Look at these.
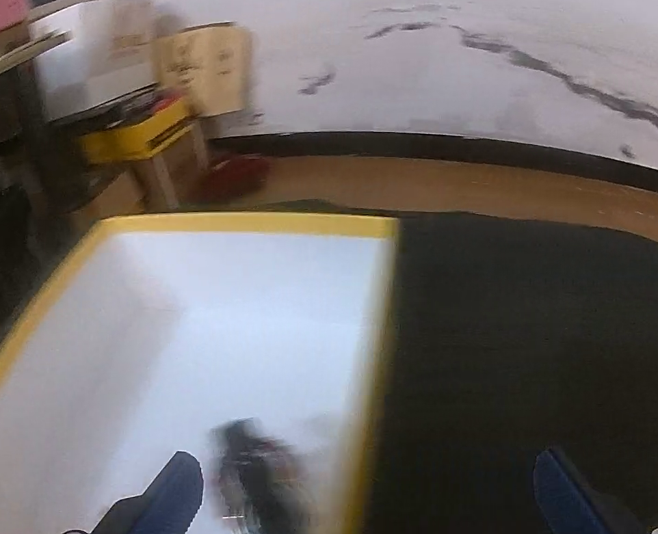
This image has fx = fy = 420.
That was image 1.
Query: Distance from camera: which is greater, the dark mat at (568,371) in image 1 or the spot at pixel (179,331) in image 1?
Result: spot at pixel (179,331) in image 1
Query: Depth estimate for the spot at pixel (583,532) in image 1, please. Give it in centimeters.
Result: 6.5
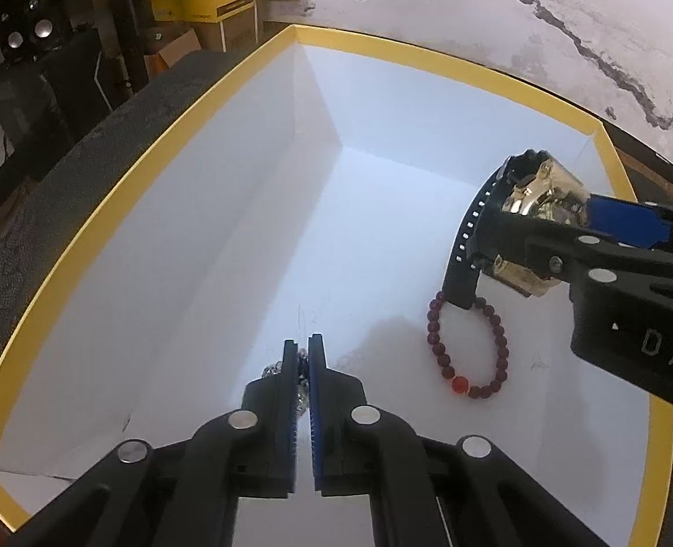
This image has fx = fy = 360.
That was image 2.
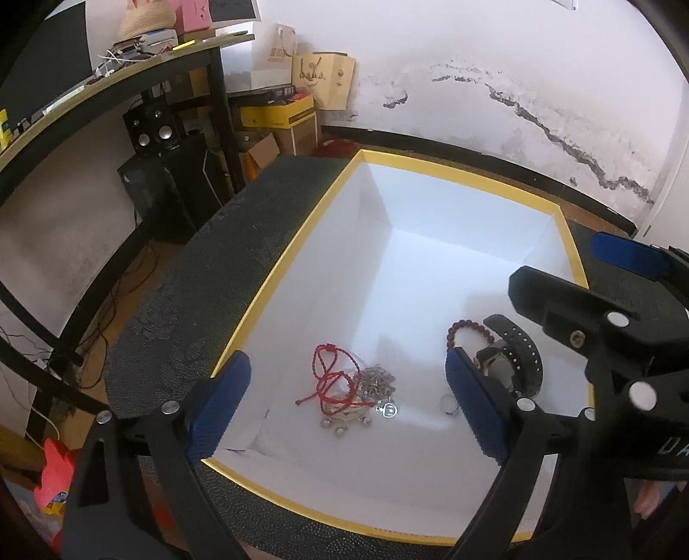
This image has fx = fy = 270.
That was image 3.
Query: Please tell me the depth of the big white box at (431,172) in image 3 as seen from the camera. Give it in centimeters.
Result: 25.9
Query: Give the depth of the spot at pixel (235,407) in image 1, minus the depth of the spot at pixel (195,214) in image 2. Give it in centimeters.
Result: 11.5
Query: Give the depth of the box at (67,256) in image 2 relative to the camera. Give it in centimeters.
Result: 9.5
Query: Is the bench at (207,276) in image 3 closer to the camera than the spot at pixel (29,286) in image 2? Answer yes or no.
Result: No.
